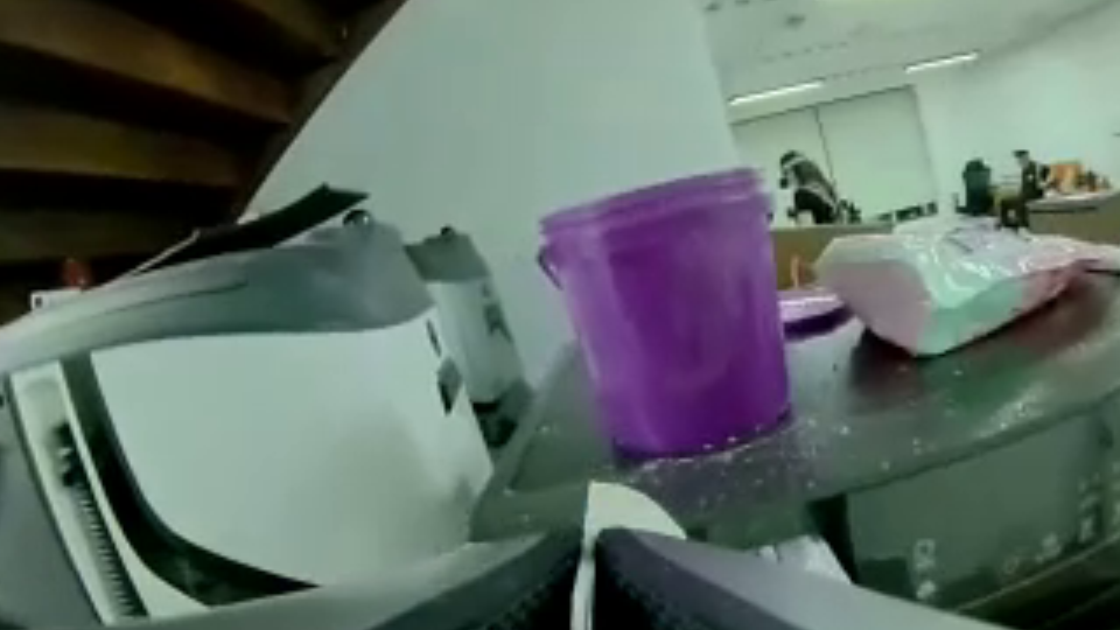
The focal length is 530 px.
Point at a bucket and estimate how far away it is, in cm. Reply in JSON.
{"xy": [673, 313], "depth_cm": 30.8}
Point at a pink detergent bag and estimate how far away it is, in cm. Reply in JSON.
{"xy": [978, 274], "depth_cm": 33.7}
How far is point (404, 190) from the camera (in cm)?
160.2
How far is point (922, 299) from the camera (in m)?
0.34
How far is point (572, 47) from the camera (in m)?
1.59
